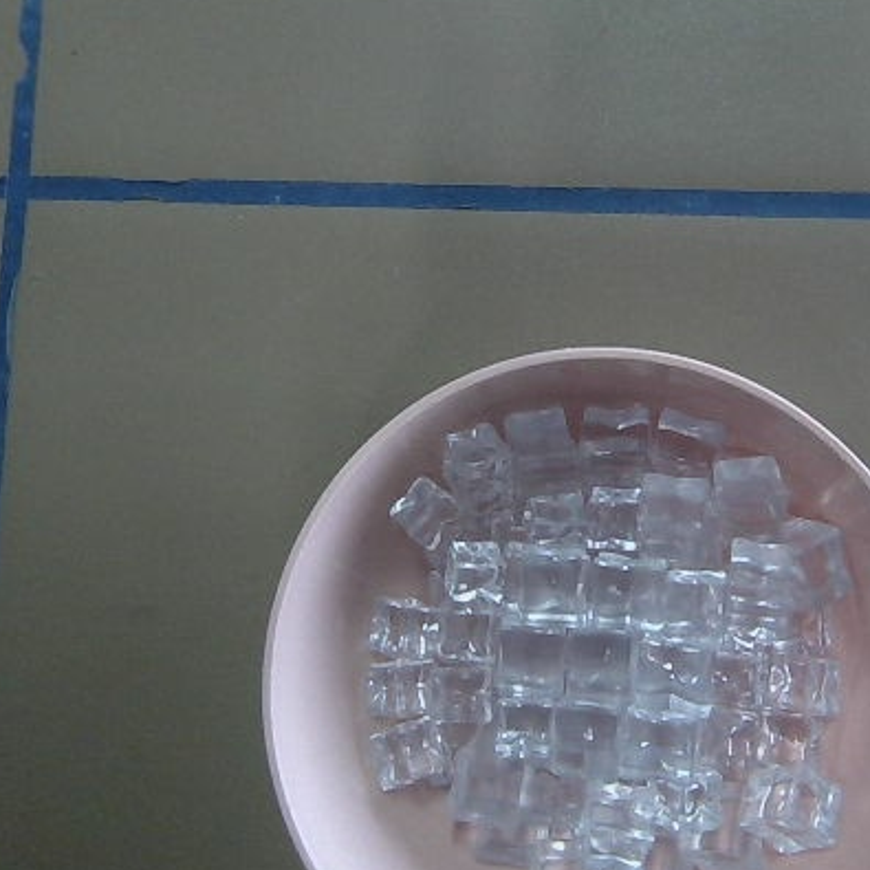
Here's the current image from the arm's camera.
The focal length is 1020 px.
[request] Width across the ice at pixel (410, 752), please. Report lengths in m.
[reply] A grasp on the ice at pixel (410, 752) requires a jaw opening of about 0.024 m.
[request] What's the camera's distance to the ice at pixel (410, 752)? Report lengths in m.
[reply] The depth at the ice at pixel (410, 752) is 0.349 m.
